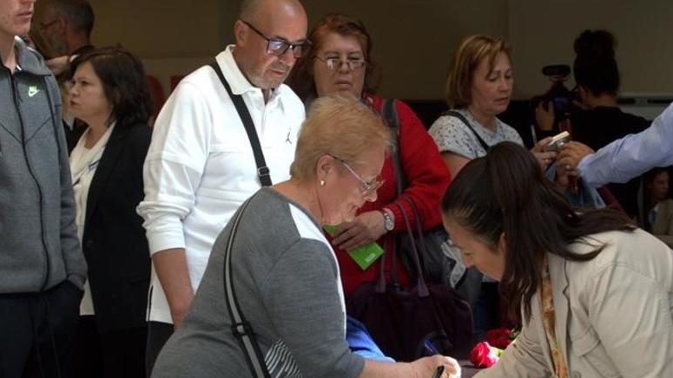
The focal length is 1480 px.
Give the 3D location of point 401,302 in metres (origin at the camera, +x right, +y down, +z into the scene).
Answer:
(0.21, 0.36, 4.65)

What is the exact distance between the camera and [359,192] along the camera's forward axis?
10.6 feet

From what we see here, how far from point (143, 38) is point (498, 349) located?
35.7 feet

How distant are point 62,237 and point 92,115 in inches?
40.1

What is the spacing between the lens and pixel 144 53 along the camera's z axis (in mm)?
14521

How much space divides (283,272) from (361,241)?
1.64m

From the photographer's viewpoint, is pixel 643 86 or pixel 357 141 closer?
pixel 357 141

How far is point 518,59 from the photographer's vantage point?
12.8m

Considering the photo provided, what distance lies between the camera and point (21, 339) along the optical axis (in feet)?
13.0

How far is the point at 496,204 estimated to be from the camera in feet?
9.47

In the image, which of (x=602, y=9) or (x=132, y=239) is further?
(x=602, y=9)

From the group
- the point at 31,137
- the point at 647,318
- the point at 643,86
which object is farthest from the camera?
the point at 643,86

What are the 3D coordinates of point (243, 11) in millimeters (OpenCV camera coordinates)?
(-268, -513, 4269)

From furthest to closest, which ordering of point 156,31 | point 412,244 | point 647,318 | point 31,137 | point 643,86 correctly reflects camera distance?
point 156,31
point 643,86
point 412,244
point 31,137
point 647,318

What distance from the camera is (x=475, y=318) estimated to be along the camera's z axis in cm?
522

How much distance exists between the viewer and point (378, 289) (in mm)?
4682

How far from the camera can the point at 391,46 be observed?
14.0 m

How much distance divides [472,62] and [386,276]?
1127mm

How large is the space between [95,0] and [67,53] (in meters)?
8.52

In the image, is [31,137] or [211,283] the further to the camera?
[31,137]

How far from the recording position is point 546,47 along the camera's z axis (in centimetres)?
1266

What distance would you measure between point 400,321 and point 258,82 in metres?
0.94

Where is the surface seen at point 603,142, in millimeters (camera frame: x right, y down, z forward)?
(1155, -201, 6392)
